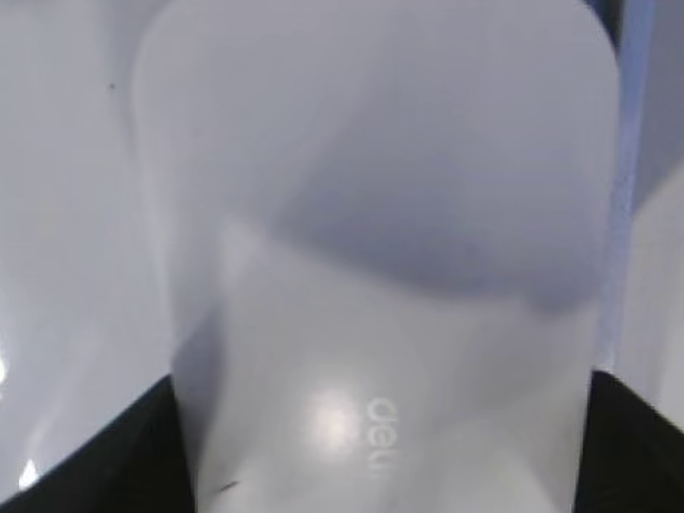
Relative to the camera, the spot at pixel column 362, row 201 sits at a depth of 9.3 cm.
The distance between the camera and the white eraser located at column 371, row 233 comes out to 9.5 cm.
The spot at pixel column 658, row 204 has a depth from the camera of 13.2 cm.
Out of the spot at pixel column 494, row 2 and the spot at pixel column 194, row 409, the one further from the camera is the spot at pixel column 194, row 409.
In this image, the depth of the spot at pixel column 145, row 509 is roughly 9.5 cm.
Relative to the camera, the spot at pixel column 440, row 192 sits at a depth of 9.2 cm.
